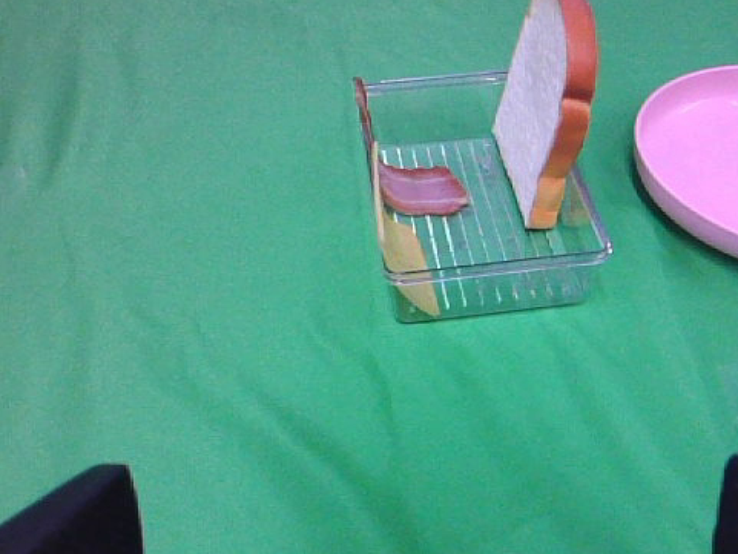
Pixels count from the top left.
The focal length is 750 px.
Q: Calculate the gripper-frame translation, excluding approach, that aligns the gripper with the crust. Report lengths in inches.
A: 3.6 to the right, 3.0 up
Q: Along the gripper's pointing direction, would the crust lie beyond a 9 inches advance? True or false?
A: true
